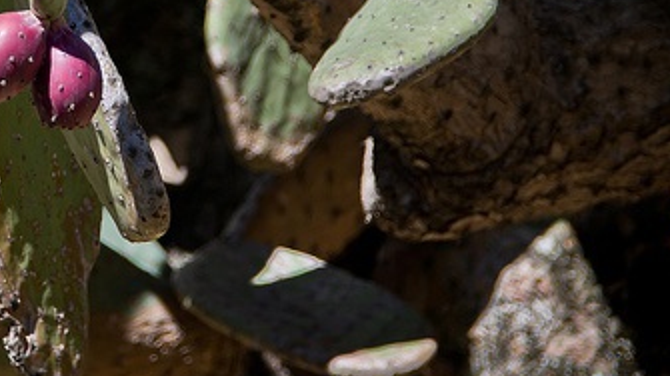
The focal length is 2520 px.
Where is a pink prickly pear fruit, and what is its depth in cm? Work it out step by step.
Position in the image: (67, 81)
Endpoints: (67, 27), (67, 129)
Apparent size = 129 - 27 = 102 px
Physical size: about 5.7 cm
Distance = focal length * physical size / apparent size = 2520 * 5.7 / 102 = 140.8 cm
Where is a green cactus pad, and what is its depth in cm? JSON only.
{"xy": [15, 179], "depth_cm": 161.9}
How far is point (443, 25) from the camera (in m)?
1.702
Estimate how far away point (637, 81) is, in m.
2.172
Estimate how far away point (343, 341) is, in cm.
215.8
